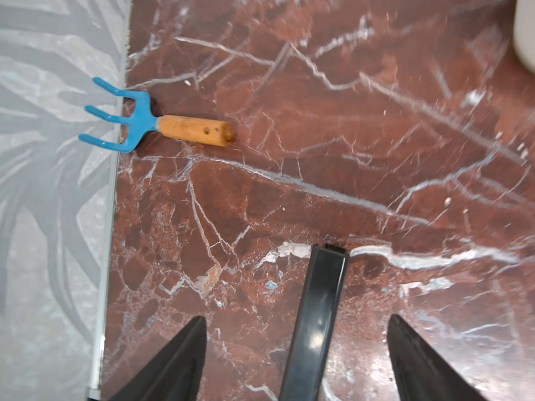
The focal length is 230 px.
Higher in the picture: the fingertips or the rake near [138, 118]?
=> the rake near [138, 118]
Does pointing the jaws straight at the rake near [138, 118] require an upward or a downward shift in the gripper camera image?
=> up
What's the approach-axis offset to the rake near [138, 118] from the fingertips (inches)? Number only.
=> 8.3
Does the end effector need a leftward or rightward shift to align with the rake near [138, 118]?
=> left
